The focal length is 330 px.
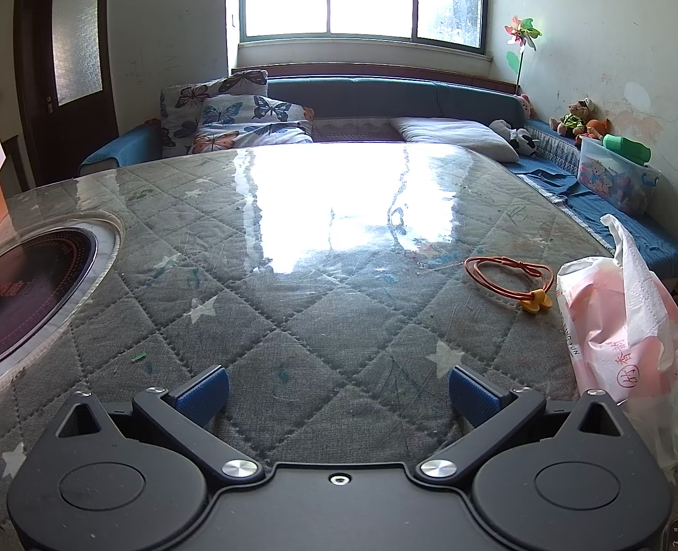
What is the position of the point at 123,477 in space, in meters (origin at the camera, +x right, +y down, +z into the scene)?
(-0.039, 0.036, 0.044)

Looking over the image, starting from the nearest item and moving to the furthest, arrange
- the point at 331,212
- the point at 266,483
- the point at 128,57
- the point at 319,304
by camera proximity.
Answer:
the point at 266,483 < the point at 319,304 < the point at 331,212 < the point at 128,57

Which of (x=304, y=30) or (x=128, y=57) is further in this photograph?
(x=304, y=30)

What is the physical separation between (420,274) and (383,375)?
9.4 cm

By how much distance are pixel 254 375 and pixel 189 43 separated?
225.2 cm

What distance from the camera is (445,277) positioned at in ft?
0.760

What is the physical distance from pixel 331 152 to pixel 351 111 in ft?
5.102

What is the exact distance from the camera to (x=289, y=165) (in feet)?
1.421

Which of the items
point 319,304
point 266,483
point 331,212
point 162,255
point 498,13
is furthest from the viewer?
point 498,13

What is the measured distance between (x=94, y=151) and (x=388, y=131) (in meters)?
2.086

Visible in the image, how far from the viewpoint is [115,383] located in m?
0.151

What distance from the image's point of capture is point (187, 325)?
19.0 cm

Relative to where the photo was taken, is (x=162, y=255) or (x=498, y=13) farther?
(x=498, y=13)

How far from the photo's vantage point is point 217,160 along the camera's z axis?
1.544 feet

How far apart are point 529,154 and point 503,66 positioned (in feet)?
3.656

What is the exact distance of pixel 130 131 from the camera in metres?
1.516

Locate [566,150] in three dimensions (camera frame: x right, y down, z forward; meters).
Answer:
(1.289, -0.721, 1.531)

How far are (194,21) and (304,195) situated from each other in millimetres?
2084

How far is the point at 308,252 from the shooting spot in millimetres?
256

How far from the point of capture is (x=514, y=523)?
0.118ft

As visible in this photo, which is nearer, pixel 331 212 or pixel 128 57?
pixel 331 212

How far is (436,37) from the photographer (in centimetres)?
232.9

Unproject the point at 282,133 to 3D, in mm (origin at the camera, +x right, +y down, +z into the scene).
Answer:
(-272, -689, 1537)
